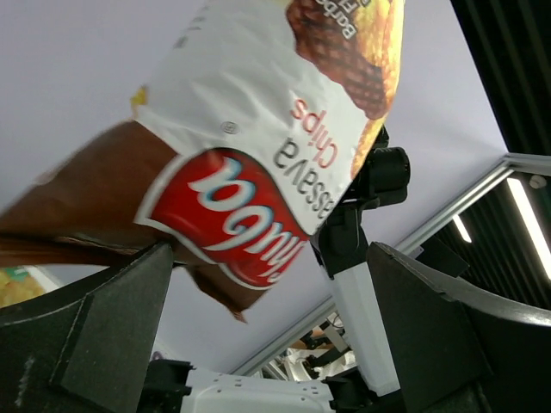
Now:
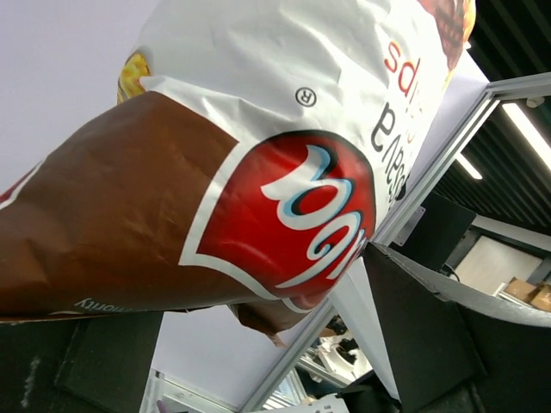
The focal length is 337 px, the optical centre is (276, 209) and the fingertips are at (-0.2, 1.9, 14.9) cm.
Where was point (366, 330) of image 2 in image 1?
[360, 328]
